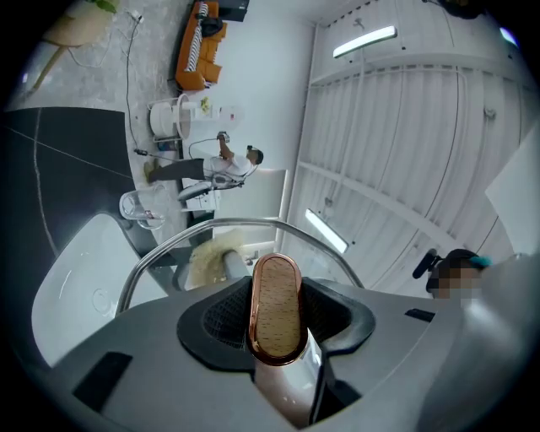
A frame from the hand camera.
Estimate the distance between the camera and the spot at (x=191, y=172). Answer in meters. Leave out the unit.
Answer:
1.24
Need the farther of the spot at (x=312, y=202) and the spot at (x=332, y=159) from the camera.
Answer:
spot at (x=312, y=202)
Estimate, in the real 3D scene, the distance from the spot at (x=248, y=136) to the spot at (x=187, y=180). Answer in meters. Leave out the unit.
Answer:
1.51
